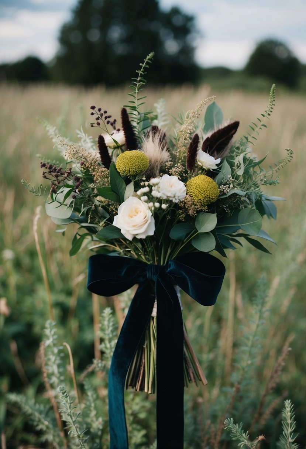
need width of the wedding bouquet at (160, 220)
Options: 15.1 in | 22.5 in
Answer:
15.1 in
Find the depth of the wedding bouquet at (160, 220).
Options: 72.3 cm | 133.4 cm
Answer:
72.3 cm
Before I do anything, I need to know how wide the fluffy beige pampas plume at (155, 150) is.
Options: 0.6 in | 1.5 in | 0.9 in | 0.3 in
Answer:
1.5 in
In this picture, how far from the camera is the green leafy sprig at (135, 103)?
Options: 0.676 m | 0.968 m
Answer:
0.676 m
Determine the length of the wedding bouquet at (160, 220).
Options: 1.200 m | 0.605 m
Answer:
0.605 m
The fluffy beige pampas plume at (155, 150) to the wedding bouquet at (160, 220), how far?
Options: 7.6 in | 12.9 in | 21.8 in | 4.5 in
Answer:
4.5 in
